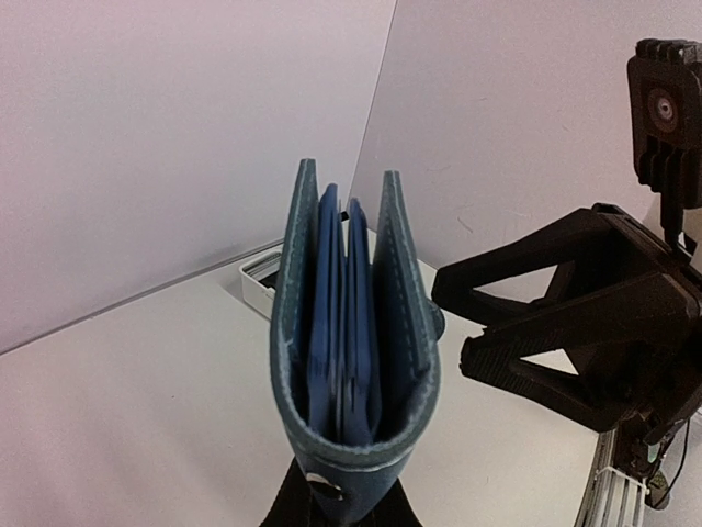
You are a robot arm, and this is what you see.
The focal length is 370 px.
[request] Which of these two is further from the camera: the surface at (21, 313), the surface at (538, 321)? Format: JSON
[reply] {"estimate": "surface at (21, 313)"}
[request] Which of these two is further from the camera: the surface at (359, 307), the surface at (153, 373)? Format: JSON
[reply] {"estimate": "surface at (153, 373)"}
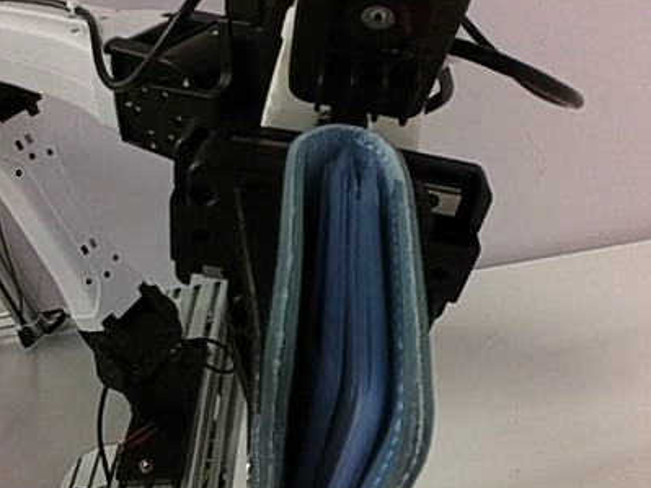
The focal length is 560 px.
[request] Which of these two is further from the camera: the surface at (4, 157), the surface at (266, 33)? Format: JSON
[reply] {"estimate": "surface at (4, 157)"}
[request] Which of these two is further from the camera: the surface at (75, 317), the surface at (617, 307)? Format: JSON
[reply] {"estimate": "surface at (617, 307)"}
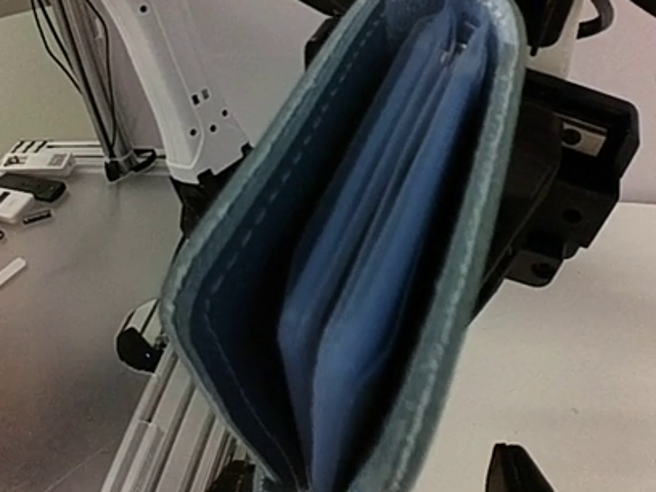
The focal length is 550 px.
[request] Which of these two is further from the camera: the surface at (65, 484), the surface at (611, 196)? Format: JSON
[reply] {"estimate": "surface at (65, 484)"}
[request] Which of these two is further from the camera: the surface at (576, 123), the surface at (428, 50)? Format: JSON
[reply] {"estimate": "surface at (576, 123)"}
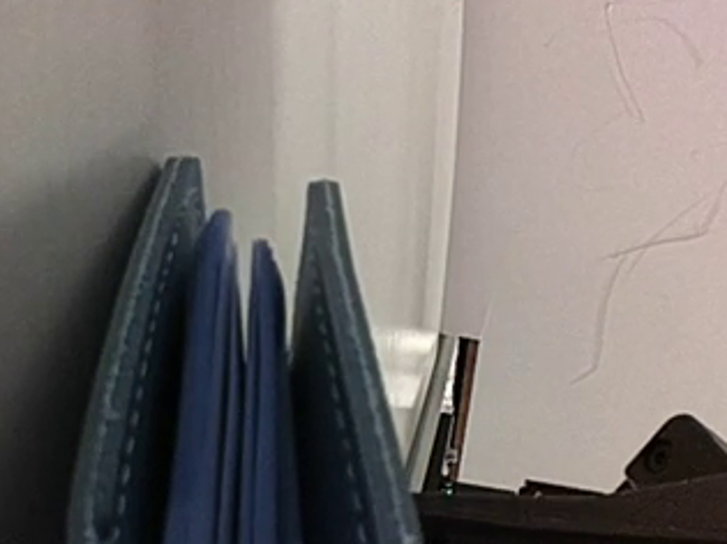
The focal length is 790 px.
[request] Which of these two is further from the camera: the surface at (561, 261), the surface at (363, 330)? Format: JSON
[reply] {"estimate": "surface at (561, 261)"}
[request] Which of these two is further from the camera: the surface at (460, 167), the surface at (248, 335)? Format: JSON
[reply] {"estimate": "surface at (460, 167)"}
